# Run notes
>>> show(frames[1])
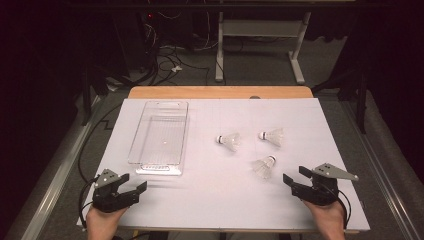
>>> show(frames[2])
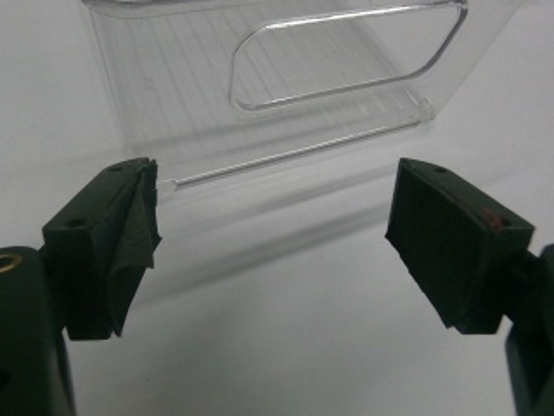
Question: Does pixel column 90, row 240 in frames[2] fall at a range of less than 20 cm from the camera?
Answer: yes

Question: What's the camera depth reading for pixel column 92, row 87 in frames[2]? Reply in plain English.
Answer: Its depth is about 17.3 cm.

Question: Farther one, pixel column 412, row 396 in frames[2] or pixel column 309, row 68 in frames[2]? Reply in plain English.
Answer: pixel column 309, row 68 in frames[2]

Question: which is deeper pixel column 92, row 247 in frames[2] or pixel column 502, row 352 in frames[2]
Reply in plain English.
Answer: That would be pixel column 502, row 352 in frames[2].

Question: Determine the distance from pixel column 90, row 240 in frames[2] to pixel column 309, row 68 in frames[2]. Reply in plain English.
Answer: roughly 16.6 cm

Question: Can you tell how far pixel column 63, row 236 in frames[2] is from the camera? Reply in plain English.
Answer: 7.0 cm or so.

